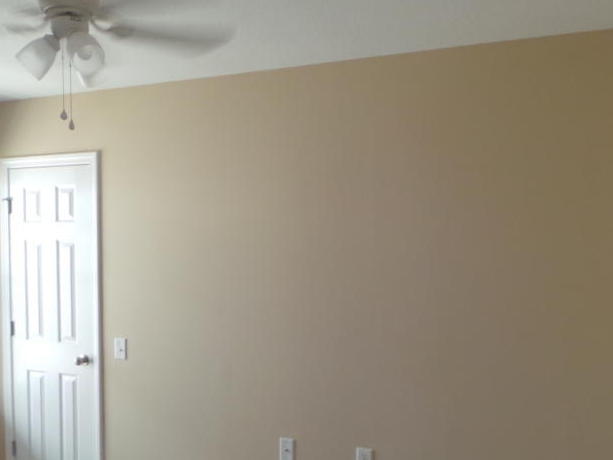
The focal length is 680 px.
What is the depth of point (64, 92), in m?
2.061
